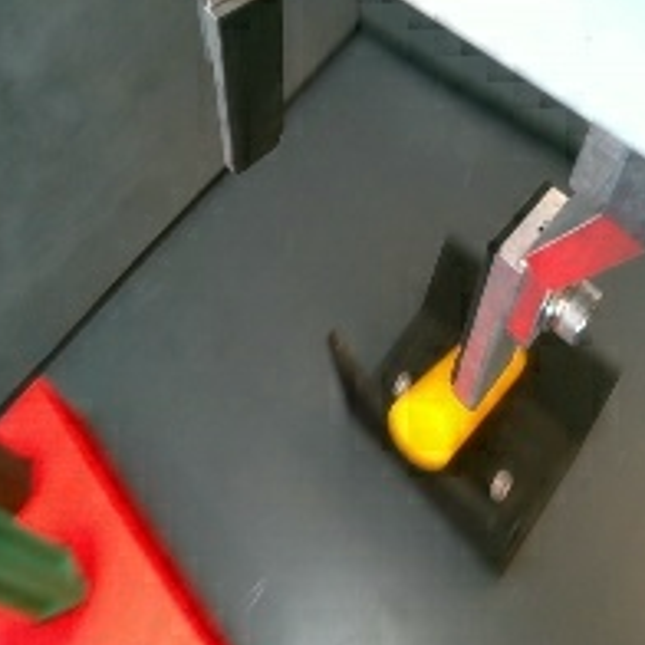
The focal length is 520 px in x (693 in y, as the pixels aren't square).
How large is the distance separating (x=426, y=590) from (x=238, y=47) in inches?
9.58

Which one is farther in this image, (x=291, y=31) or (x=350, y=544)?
(x=291, y=31)

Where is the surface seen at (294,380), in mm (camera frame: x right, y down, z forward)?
(-20, 31, 364)

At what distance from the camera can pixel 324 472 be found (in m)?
0.331

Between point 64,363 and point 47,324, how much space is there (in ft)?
0.088

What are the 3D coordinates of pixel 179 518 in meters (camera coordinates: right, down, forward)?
(-0.095, 0.098, 0.339)

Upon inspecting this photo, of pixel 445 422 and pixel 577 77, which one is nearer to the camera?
pixel 577 77

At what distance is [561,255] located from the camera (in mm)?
98

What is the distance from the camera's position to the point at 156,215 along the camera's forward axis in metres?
0.438

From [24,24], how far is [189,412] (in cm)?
25.6

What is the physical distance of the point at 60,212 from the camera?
41.0 cm

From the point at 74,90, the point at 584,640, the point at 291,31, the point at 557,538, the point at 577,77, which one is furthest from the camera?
the point at 291,31

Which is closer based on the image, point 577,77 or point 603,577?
point 577,77

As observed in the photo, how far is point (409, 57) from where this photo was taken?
0.473 meters

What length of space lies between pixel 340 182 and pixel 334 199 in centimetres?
1.4

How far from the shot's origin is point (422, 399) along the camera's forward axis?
251mm

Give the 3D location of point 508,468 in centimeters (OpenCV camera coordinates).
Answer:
(10.9, 6.5, 30.1)

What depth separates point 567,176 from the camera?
387 millimetres

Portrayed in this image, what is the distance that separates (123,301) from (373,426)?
0.237m

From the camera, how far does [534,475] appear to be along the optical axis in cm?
29.7

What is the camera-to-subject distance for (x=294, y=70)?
47.5 centimetres

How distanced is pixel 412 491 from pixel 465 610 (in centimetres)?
5.9

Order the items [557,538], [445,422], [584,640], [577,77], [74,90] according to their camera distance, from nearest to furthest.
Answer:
[577,77] < [445,422] < [584,640] < [557,538] < [74,90]
